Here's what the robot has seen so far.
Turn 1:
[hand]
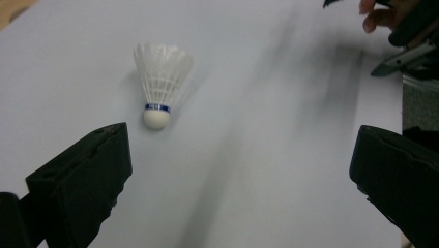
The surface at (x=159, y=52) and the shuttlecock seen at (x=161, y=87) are 34 mm apart.
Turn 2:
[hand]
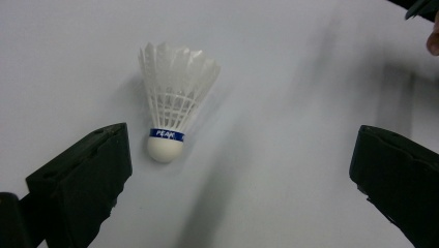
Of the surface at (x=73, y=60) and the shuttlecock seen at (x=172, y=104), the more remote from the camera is the surface at (x=73, y=60).
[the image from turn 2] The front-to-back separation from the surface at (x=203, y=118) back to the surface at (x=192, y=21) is 44 mm.
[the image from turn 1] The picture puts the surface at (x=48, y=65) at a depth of 259 mm.
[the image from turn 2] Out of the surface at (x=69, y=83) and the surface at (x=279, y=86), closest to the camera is the surface at (x=69, y=83).
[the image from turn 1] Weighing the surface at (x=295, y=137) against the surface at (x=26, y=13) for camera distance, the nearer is the surface at (x=295, y=137).
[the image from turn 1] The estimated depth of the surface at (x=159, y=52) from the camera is 216 mm.
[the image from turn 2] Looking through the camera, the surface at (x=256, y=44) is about 243 mm away.
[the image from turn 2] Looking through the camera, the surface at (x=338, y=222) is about 180 mm away.
